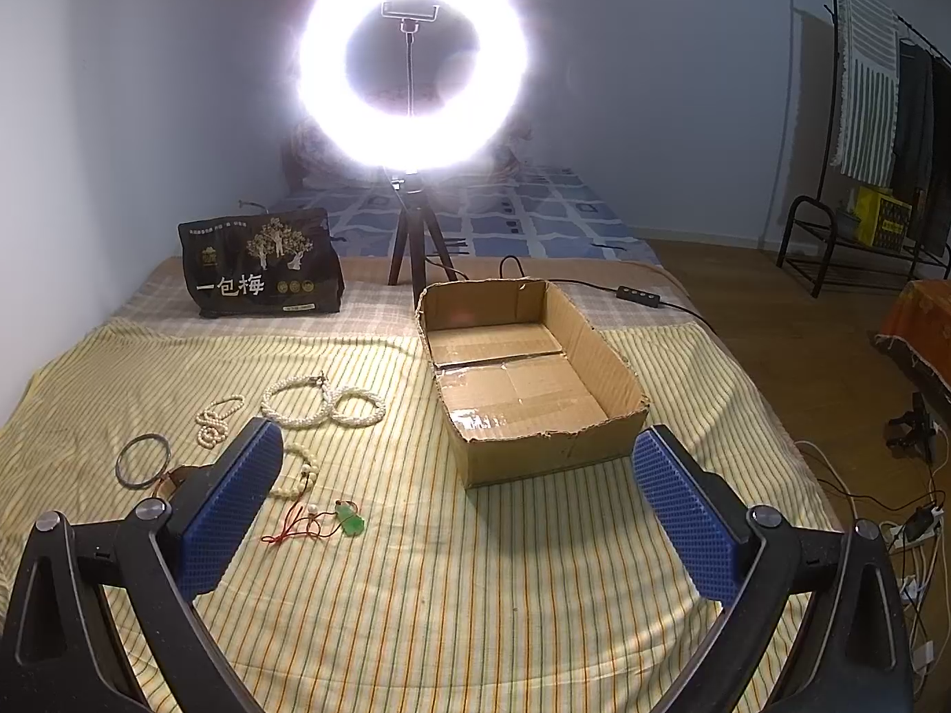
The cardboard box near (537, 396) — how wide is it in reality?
18.5 cm
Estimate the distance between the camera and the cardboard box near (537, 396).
42.6 cm
